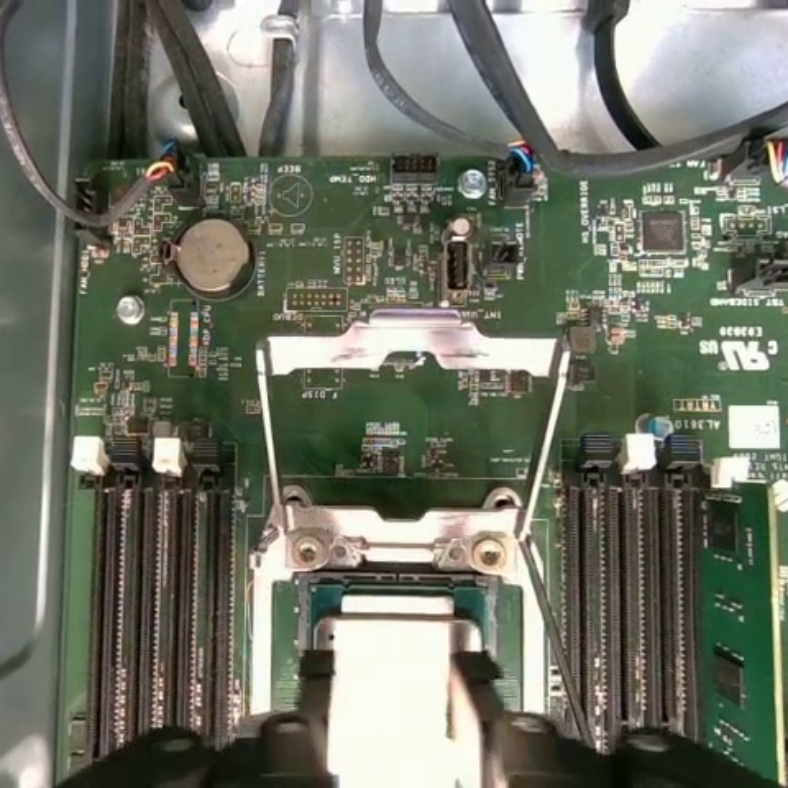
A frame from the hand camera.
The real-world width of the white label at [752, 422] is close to 1.3 cm.
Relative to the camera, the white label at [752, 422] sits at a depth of 17.0 cm.
